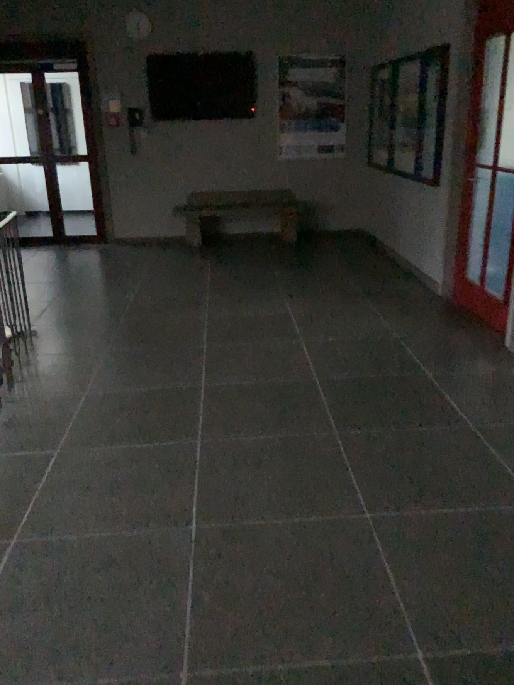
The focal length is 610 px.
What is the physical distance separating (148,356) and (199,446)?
1277mm

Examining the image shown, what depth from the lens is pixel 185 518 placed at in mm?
2458

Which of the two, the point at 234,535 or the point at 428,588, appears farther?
the point at 234,535

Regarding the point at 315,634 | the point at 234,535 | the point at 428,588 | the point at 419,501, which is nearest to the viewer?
the point at 315,634

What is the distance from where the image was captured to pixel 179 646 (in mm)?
1870

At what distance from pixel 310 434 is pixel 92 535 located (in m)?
1.16

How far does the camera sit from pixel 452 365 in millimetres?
3809

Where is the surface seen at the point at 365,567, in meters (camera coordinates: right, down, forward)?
(0.38, 0.79, 2.15)

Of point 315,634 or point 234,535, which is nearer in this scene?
point 315,634

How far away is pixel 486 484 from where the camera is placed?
262 cm

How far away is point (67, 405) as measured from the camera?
11.4ft

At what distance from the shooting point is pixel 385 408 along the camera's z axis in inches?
129

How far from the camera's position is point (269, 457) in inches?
113

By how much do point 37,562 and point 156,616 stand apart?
0.55 meters

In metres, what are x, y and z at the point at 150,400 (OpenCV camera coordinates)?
(-0.60, 0.33, 3.50)

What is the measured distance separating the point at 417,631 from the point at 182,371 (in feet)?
7.58

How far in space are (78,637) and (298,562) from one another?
77cm

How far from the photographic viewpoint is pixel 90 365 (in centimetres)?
401

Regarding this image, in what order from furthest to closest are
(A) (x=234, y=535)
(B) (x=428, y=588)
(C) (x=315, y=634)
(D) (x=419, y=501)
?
1. (D) (x=419, y=501)
2. (A) (x=234, y=535)
3. (B) (x=428, y=588)
4. (C) (x=315, y=634)

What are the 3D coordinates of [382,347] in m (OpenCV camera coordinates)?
(0.84, 0.04, 4.10)

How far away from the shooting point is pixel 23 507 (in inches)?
102

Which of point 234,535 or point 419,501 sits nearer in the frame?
point 234,535

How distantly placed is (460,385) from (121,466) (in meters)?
1.95
